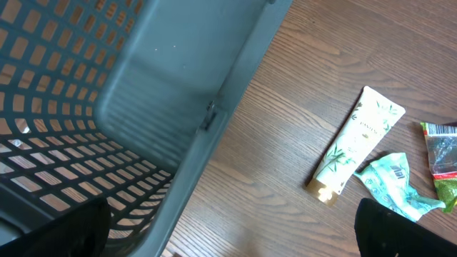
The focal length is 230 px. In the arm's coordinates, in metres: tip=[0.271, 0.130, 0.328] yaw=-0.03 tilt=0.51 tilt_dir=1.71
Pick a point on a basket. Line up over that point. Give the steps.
Basket: pixel (127, 71)
Going straight down, the gripper lands at: (246, 156)
Error right in the image ≈ -0.239 m
Error up in the image ≈ 0.165 m
Image right, in the arm's axes = (cos(yaw), sin(yaw)) = (cos(-0.03), sin(-0.03)) = (1.000, -0.030)
Image up, in the arm's axes = (-sin(yaw), cos(yaw)) = (0.030, 1.000)
Move = error right × image right + error up × image up = -0.239 × (1.000, -0.030) + 0.165 × (0.030, 1.000) = (-0.234, 0.172) m
Goal = tip + move = (0.271, 0.130) + (-0.234, 0.172) = (0.037, 0.302) m
Length of the move = √((-0.234)² + 0.172²) = 0.290 m
Lined up before the move (within 0.02 m)? 0.290 ≥ 0.02, so no
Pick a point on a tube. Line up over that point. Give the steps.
Tube: pixel (376, 113)
Going straight down, the gripper lands at: (246, 156)
Error right in the image ≈ 0.221 m
Error up in the image ≈ 0.078 m
Image right, in the arm's axes = (cos(yaw), sin(yaw)) = (cos(-0.03), sin(-0.03)) = (1.000, -0.030)
Image up, in the arm's axes = (-sin(yaw), cos(yaw)) = (0.030, 1.000)
Move = error right × image right + error up × image up = 0.221 × (1.000, -0.030) + 0.078 × (0.030, 1.000) = (0.223, 0.071) m
Goal = tip + move = (0.271, 0.130) + (0.223, 0.071) = (0.494, 0.201) m
Length of the move = √(0.223² + 0.071²) = 0.234 m
Lined up before the move (within 0.02 m)? 0.234 ≥ 0.02, so no
